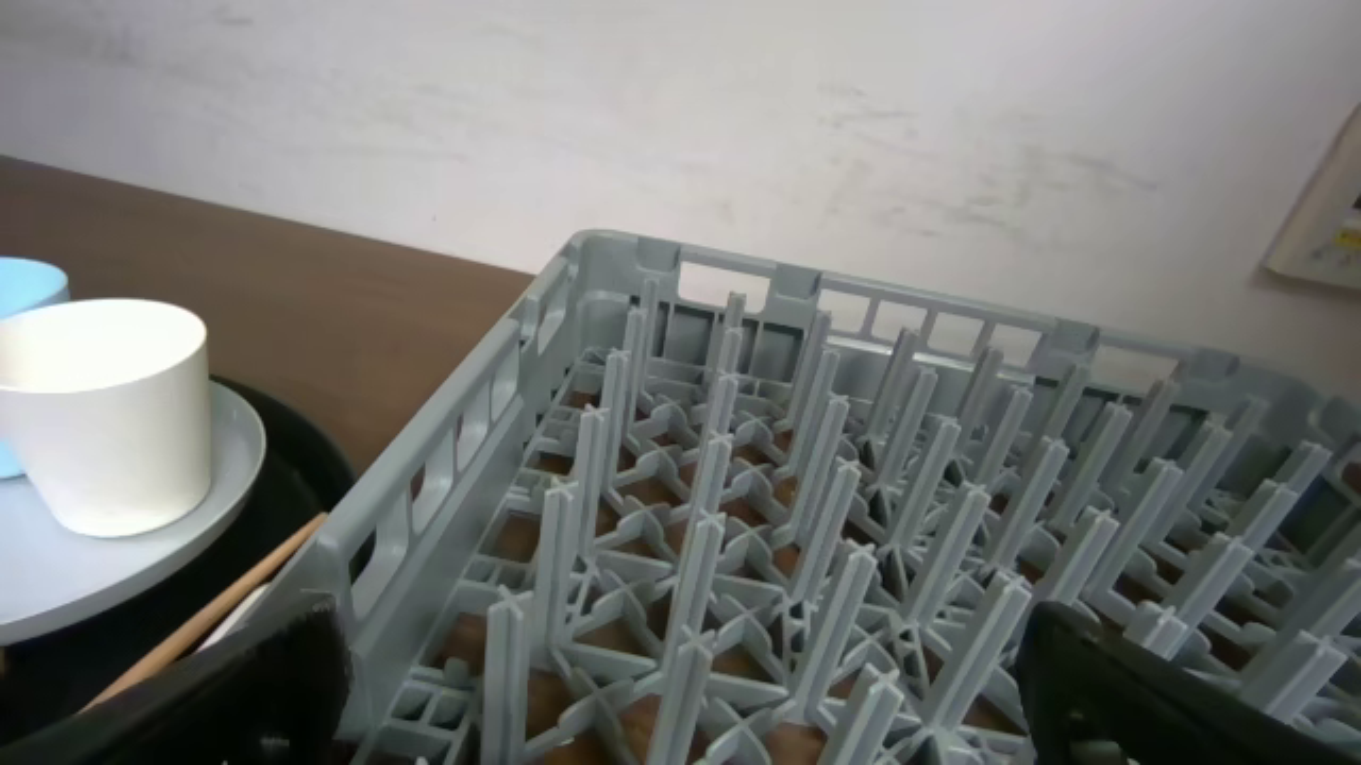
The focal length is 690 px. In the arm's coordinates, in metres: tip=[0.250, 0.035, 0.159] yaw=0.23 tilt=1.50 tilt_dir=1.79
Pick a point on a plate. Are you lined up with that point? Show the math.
Plate: at (73, 574)
Spot straight below the gripper: below the picture
Error right in the picture ≈ -0.224 m
Error up in the picture ≈ 0.139 m
Picture right, in the arm's axes = (cos(yaw), sin(yaw)) = (cos(0.23), sin(0.23)) = (0.974, 0.228)
Picture up, in the arm's axes = (-sin(yaw), cos(yaw)) = (-0.228, 0.974)
Move = error right × picture right + error up × picture up = -0.224 × (0.974, 0.228) + 0.139 × (-0.228, 0.974) = (-0.250, 0.084) m
Target = tip + move = (0.250, 0.035) + (-0.250, 0.084) = (0.000, 0.119) m
Distance to move = √((-0.250)² + 0.084²) = 0.264 m
Lined up (within 0.02 m)? 0.264 ≥ 0.02, so no
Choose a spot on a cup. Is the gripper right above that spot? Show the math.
Cup: at (107, 417)
Spot straight below the gripper: below the picture
Error right in the picture ≈ -0.199 m
Error up in the picture ≈ 0.148 m
Picture right, in the arm's axes = (cos(yaw), sin(yaw)) = (cos(0.23), sin(0.23)) = (0.974, 0.228)
Picture up, in the arm's axes = (-sin(yaw), cos(yaw)) = (-0.228, 0.974)
Move = error right × picture right + error up × picture up = -0.199 × (0.974, 0.228) + 0.148 × (-0.228, 0.974) = (-0.228, 0.099) m
Target = tip + move = (0.250, 0.035) + (-0.228, 0.099) = (0.022, 0.134) m
Distance to move = √((-0.228)² + 0.099²) = 0.249 m
Lined up (within 0.02 m)? 0.249 ≥ 0.02, so no
